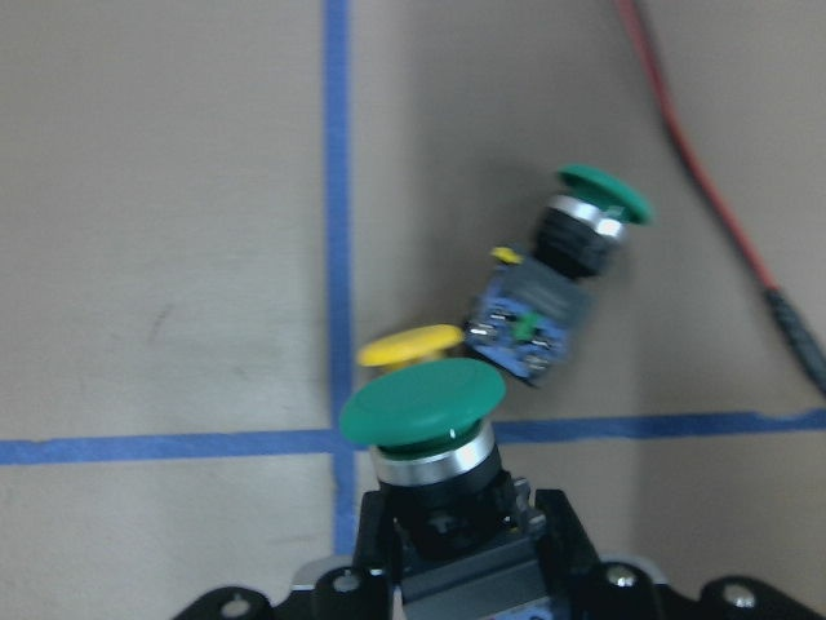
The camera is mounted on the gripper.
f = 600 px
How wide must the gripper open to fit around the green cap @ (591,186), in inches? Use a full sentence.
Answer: From the image, the width of the green cap @ (591,186) is estimated at 0.5in.
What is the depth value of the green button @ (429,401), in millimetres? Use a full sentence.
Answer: The range from the camera to the green button @ (429,401) is 142mm.
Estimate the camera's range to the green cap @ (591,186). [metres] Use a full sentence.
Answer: The depth of the green cap @ (591,186) is 0.213m.
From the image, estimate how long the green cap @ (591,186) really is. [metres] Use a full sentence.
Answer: Based on the photo, the length of the green cap @ (591,186) is estimated at 0.037m.
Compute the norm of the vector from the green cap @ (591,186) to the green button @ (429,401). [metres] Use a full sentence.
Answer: From the green cap @ (591,186) to the green button @ (429,401) it is 0.114m.
